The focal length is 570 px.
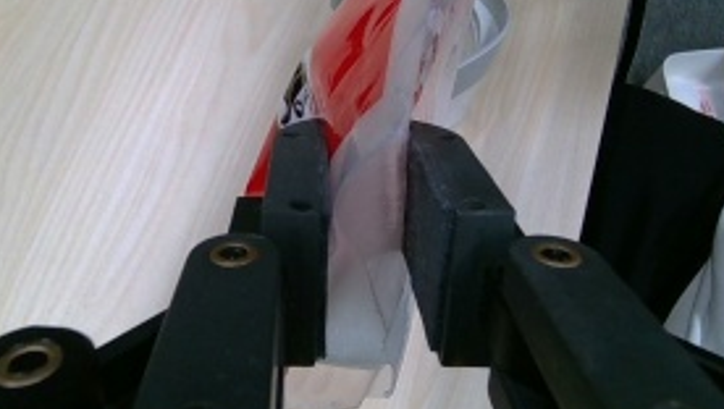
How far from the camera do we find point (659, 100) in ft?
1.659

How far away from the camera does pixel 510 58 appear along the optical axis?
15.66 inches

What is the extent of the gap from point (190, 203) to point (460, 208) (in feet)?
0.979

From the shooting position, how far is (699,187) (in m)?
0.454

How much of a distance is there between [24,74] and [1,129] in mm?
43

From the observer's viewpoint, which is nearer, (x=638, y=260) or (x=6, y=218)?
(x=6, y=218)

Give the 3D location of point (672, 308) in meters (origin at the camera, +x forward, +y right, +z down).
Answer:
(0.420, 0.219, 0.073)

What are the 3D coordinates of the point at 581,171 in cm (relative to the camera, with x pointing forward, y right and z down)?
(37.6, 14.1, -2.2)

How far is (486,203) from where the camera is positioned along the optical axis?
8.6 centimetres

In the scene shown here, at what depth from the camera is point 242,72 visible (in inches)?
15.16

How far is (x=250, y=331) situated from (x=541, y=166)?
34.0 cm

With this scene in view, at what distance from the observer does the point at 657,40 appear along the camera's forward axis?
1.138m

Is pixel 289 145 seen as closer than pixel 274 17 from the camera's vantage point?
Yes

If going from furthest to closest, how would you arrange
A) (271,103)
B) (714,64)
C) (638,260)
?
(714,64) > (638,260) > (271,103)

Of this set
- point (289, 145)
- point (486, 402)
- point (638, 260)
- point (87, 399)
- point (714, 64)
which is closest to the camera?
point (87, 399)

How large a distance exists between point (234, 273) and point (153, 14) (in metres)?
0.377

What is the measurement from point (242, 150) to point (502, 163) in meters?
0.169

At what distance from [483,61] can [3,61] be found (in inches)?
12.83

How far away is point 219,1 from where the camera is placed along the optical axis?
0.401 m

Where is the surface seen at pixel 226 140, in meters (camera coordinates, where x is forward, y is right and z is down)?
(0.370, -0.089, -0.043)

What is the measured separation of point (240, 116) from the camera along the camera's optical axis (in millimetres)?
375

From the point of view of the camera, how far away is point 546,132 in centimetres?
38.3
